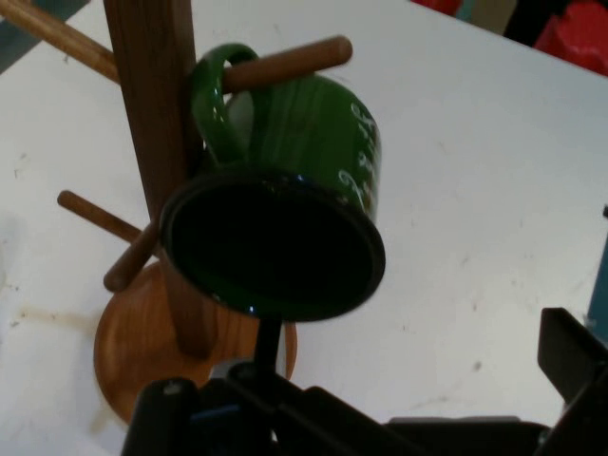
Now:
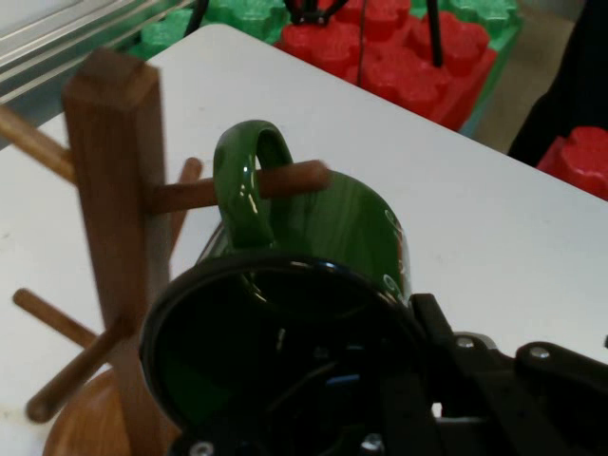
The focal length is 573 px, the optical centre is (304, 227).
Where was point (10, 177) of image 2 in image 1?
[14, 97]
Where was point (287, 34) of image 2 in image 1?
out of view
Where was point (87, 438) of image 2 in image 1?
[133, 330]
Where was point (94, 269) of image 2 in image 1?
[139, 162]
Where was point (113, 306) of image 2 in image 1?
[157, 197]
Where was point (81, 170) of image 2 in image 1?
[123, 65]
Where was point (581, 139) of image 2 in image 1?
[576, 15]
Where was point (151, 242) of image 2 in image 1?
[190, 133]
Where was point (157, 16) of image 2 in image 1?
out of view
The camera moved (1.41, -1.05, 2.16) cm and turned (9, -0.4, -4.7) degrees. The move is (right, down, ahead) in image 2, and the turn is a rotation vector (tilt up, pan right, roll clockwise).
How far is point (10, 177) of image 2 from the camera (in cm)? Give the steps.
Match in image 1: (14, 97)
Lens distortion: small
Without the rotation = (14, 97) rotated by (-9, 0.4, 4.7) degrees = (34, 167)
Parallax in x = 34 - 10 = 24 px
Pixels from centre = 34 - 304 = -270 px
Depth = (focal length * move right - pixels from centre * move ahead) / parallax = (573 * 1.41 - (-270) * 2.16) / 24 = (807.93 - (-583.2)) / 24 = 1391.13 / 24 = 58.0 cm
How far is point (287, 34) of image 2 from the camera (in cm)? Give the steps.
Match in image 1: out of view, so can't triangulate
Estimated depth ≈ 92.1 cm
